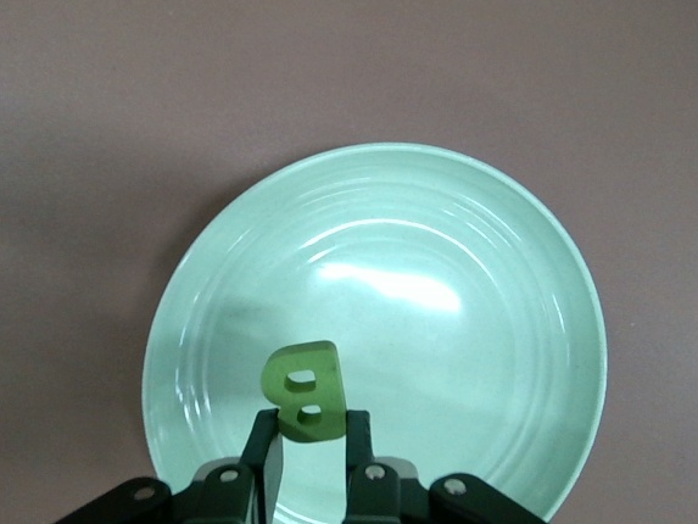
Need depth of the pale green plate @ <439, 239> from the camera. Report lengths in millimetres. Number only.
208

Need depth of the spot at <412, 112> from the camera. Report lengths in millimetres. Number only.
212

Need depth of the spot at <57, 238> from the camera. Report lengths in millimetres. Number only.
188

Need depth of the spot at <531, 55> from the camera. Report lengths in millimetres. Number only.
221

Need depth of the spot at <612, 284> from the camera. Report lengths in millimetres. Number only.
238

Need depth of the spot at <228, 146> from the camera. Report lengths in millimetres. Number only.
198

Compute the depth of the spot at <475, 315> in camera coordinates. Report lengths in millimetres. Number only.
216

